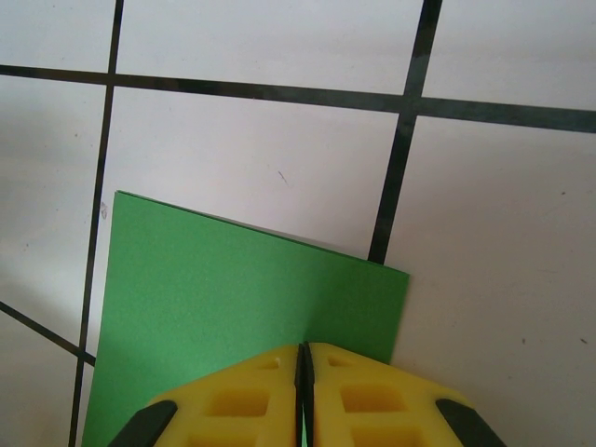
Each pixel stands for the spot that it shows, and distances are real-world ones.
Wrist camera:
line length the spot at pixel <345, 289> to the spot at pixel <488, 202>:
37 millimeters
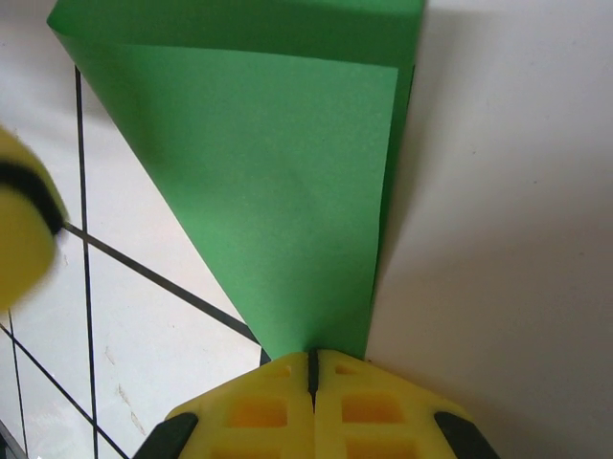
line length the spot at pixel <409, 158> to the spot at pixel <38, 338>:
232 millimeters
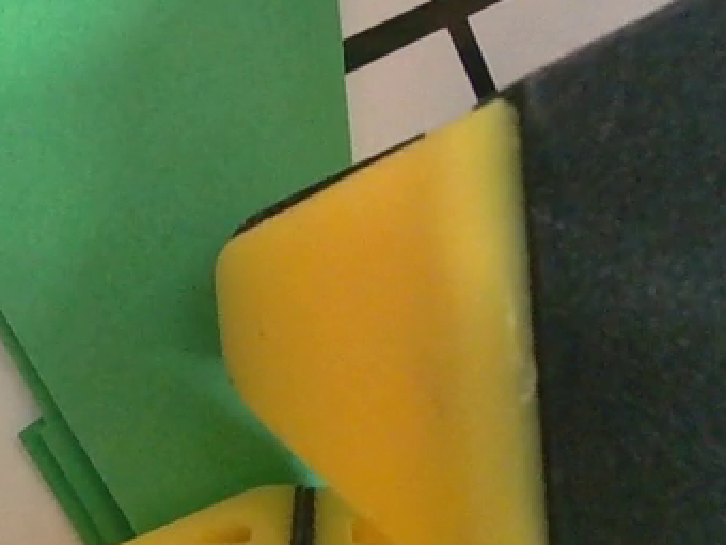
line length the spot at pixel <69, 349> to the spot at pixel <346, 454>:
33 millimeters
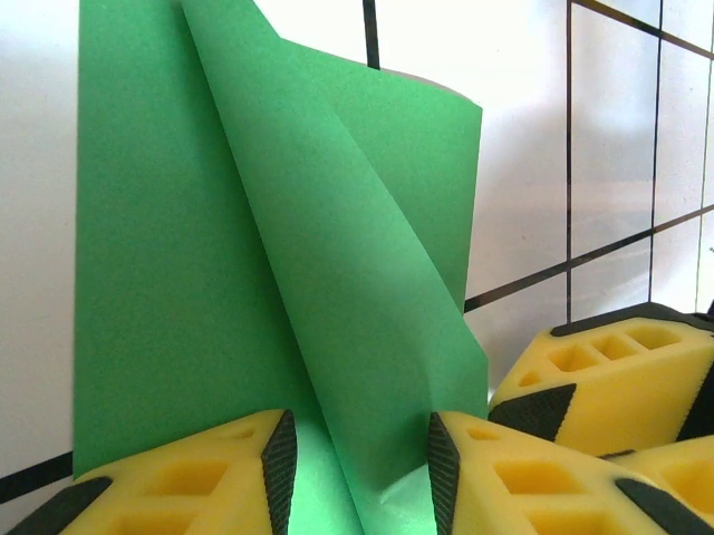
line length the spot at pixel <389, 136> to the spot at pixel <34, 285>:
78 millimeters
